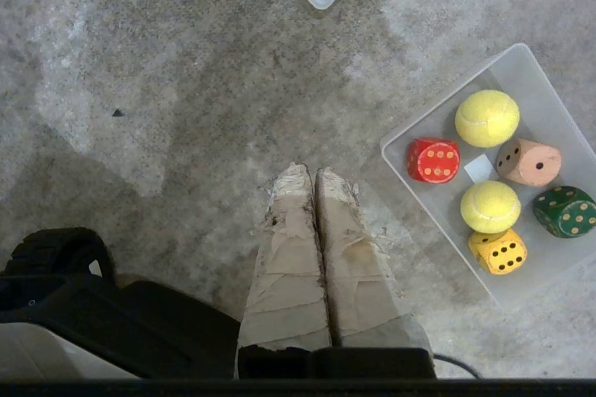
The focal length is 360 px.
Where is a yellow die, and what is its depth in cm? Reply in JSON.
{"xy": [499, 252], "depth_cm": 42.4}
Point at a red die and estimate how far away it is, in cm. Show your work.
Position in the image: (432, 161)
Edge pixels: (430, 183), (435, 138)
Span in the image = √((435 - 430)² + (183 - 138)²) = 45 px
Physical span ≈ 5.2 cm
Distance = focal length × physical span / span in the image = 360 × 5.2 / 45 = 41.6 cm
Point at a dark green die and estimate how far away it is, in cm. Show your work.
Position in the image: (565, 212)
Edge pixels: (554, 187), (579, 236)
Span in the image = √((579 - 554)² + (236 - 187)²) = 55 px
Physical span ≈ 6.4 cm
Distance = focal length × physical span / span in the image = 360 × 6.4 / 55 = 41.9 cm
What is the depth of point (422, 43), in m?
0.42
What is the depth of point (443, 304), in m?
0.51
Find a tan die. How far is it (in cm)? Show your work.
Position in the image: (528, 162)
Edge pixels: (523, 184), (533, 141)
Span in the image = √((533 - 523)² + (184 - 141)²) = 44 px
Physical span ≈ 4.9 cm
Distance = focal length × physical span / span in the image = 360 × 4.9 / 44 = 40.1 cm
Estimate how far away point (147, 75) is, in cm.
44.6
